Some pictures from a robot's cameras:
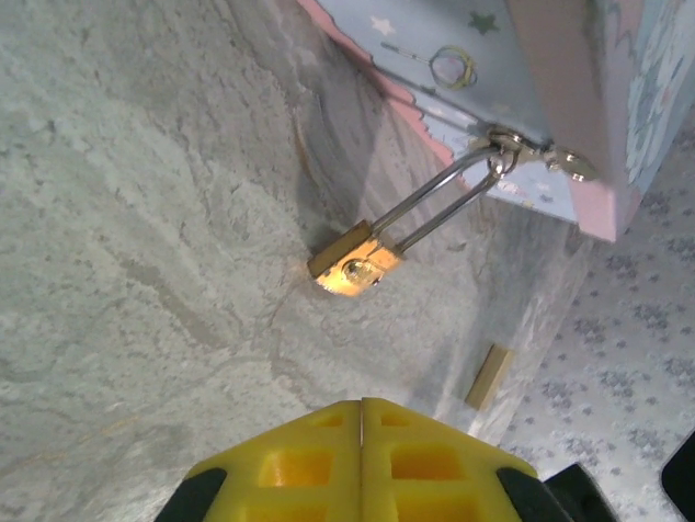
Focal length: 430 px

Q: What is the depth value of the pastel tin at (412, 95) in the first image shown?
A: 138mm
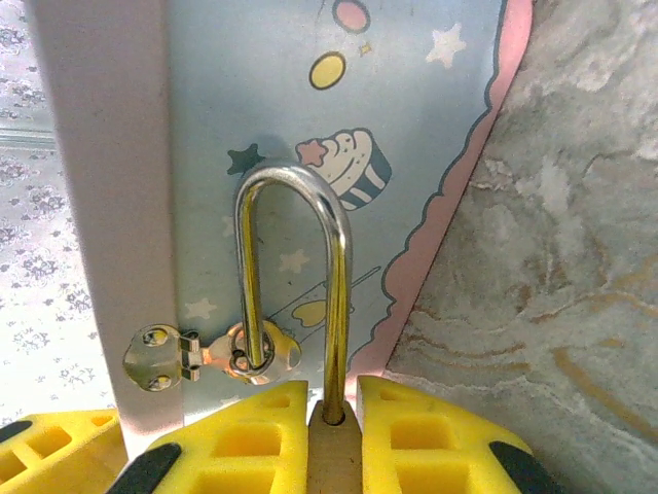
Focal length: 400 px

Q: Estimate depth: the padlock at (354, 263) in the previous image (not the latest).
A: 144mm
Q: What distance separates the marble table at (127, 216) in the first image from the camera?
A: 99mm
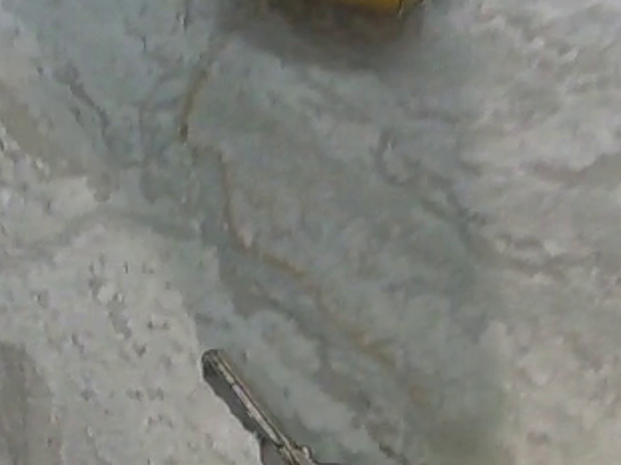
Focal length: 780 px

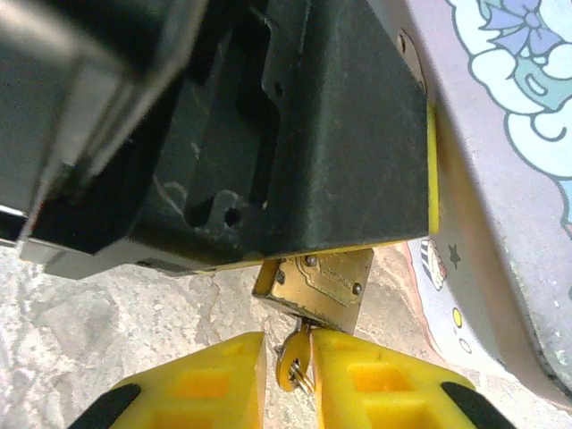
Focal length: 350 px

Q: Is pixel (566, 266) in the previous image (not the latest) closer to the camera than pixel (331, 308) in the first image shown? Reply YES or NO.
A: YES
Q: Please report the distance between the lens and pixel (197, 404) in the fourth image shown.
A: 59mm
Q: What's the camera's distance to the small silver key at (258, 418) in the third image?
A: 105mm
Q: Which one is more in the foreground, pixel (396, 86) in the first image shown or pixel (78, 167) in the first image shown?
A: Pixel (78, 167) in the first image shown
